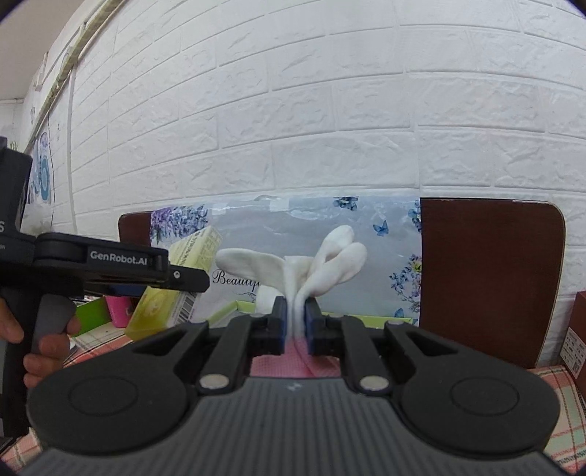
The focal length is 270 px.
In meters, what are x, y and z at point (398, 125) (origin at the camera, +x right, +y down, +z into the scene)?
(0.133, -0.142, 0.307)

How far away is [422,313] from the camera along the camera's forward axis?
318 mm

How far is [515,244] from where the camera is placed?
0.252 meters

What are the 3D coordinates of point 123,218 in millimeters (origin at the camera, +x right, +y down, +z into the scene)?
(-405, -44, 559)

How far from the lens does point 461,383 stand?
0.160 ft

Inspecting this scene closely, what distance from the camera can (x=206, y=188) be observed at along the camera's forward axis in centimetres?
44.8

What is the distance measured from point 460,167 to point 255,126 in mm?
296

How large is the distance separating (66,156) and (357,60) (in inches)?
38.80

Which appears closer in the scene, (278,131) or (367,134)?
(367,134)

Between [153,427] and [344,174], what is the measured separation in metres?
0.348

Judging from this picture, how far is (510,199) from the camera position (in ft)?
0.819

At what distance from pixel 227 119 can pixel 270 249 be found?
22.0cm

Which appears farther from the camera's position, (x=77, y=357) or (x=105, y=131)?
(x=105, y=131)

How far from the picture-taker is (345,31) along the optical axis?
0.299 metres

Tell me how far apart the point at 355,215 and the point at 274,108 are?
0.196 metres

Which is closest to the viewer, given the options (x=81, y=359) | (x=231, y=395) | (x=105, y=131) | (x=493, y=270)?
(x=231, y=395)

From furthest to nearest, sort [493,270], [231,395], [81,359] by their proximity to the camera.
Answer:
1. [81,359]
2. [493,270]
3. [231,395]

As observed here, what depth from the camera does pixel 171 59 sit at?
429mm

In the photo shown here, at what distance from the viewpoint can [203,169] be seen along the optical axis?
44.4 cm

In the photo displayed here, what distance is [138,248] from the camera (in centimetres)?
13.2

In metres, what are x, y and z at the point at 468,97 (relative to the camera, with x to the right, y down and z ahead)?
(0.221, -0.177, 0.259)

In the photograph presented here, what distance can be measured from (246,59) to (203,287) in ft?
1.199

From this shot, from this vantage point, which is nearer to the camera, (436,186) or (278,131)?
(436,186)
